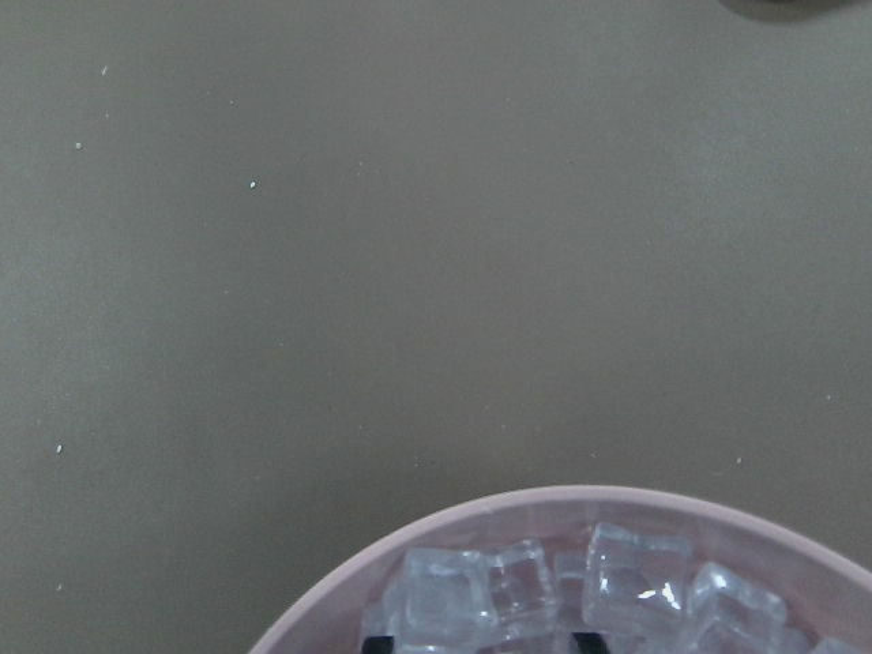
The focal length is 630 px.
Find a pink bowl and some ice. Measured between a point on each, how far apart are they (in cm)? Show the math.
Pink bowl: pixel (827, 589), depth ≈ 14.9 cm
Ice: pixel (634, 593), depth ≈ 15.7 cm
Difference across the image ≈ 4.3 cm
Depth difference = 15.7 - 14.9 = 0.8 cm
Total distance = sqrt(difference across the image^2 + depth difference^2) = sqrt(4.3^2 + 0.8^2) = 4.4 cm
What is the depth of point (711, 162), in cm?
28.3
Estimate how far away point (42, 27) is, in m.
0.408
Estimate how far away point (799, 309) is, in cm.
25.1
